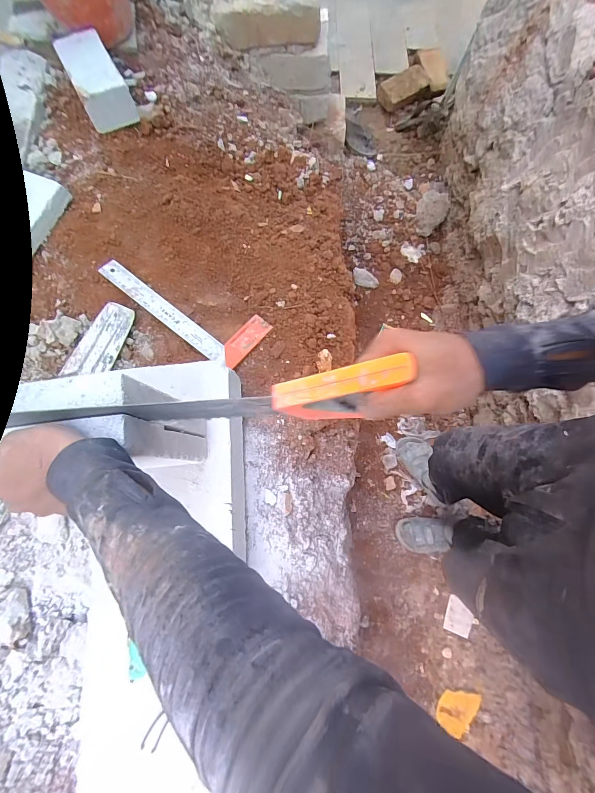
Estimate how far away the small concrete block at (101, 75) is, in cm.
77.7
